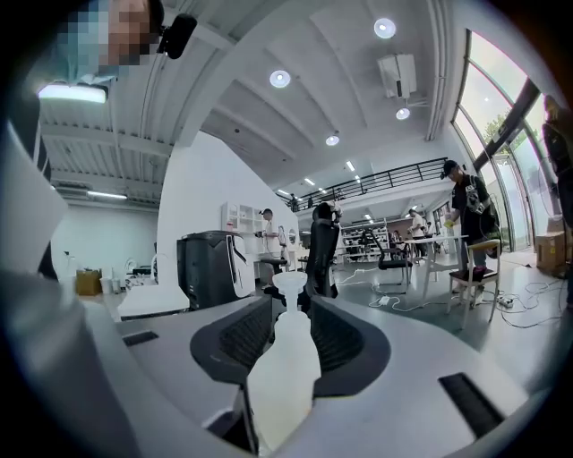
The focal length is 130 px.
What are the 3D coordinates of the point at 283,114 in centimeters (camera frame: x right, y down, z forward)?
(-21.2, -433.4, 419.1)

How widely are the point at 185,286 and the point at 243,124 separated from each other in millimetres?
5697

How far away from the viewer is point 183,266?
1.393 m

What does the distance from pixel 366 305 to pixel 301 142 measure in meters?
6.689

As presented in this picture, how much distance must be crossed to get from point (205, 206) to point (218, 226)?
51.5 cm

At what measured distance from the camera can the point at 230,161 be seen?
308.8 centimetres

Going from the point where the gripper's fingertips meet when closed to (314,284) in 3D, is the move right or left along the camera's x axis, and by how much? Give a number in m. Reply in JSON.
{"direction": "right", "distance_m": 0.201}

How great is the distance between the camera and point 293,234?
4.932m

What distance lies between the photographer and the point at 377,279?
2478 mm

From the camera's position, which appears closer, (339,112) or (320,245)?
(320,245)

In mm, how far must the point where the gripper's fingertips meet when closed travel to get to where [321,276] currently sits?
1015

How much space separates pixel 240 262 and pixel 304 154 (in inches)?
263.41

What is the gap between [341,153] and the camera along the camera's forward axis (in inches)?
219.69

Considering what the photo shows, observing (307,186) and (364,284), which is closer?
(364,284)

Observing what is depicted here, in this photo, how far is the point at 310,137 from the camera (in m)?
5.386

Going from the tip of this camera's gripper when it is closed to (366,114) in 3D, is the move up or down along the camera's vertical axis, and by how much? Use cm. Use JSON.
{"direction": "up", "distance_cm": 446.5}

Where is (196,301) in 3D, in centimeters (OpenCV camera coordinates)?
(-103.5, 81.1, 123.4)

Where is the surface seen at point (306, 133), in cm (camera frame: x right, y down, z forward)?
(77.5, -422.3, 518.3)

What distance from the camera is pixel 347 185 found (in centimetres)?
582.7

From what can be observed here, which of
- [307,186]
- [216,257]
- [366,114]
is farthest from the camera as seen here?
[307,186]

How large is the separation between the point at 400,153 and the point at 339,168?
2874 mm

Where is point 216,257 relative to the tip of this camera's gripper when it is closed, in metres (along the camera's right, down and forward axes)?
(-0.798, 0.253, 1.269)

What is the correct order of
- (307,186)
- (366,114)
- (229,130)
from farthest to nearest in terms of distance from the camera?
(307,186) > (229,130) > (366,114)

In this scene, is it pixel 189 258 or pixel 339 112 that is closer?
pixel 189 258

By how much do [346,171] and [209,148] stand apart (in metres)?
5.978

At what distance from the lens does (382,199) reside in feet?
14.899

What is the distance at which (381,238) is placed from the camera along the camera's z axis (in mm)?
4684
